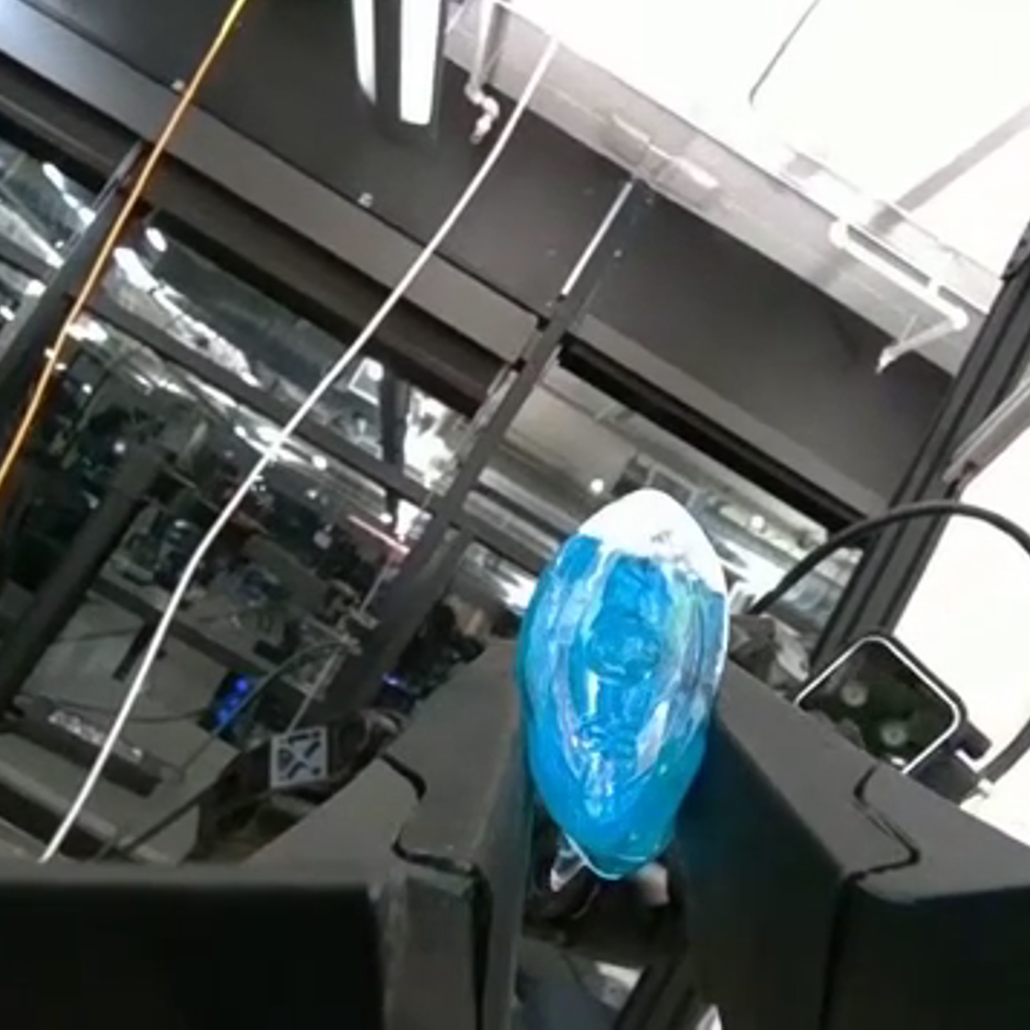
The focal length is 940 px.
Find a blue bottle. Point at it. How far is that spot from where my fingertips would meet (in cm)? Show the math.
Where the fingertips would meet: at (594, 683), depth ≈ 11.0 cm
Blue bottle: at (624, 636), depth ≈ 8.3 cm
Forward = object depth − fingertip depth = 8.3 − 11.0 = -2.7 cm
Right of the fingertips ≈ 0.0 cm
Down from the fingertips ≈ -0.9 cm
Straight-line distance = √(forward² + right² + down²) = √((-2.7)² + 0.0² + (-0.9)²) = 2.8 cm
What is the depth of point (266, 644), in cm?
342.2
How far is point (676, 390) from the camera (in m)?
3.497
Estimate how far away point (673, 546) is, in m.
0.086
